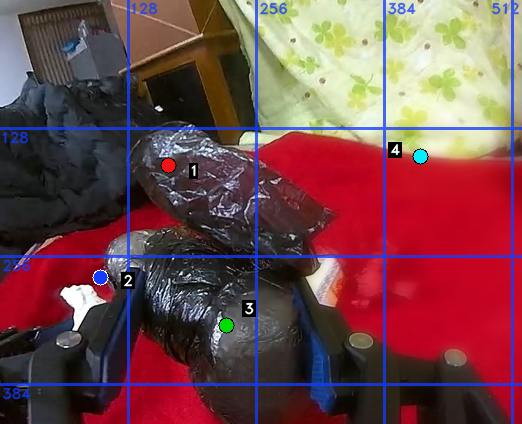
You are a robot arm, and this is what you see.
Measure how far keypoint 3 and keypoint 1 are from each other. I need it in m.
approximately 0.059 m
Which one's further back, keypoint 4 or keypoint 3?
keypoint 4
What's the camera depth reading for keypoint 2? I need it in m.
approximately 0.595 m
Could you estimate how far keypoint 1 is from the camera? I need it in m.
approximately 0.116 m
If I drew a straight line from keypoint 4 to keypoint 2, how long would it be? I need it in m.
approximately 0.764 m
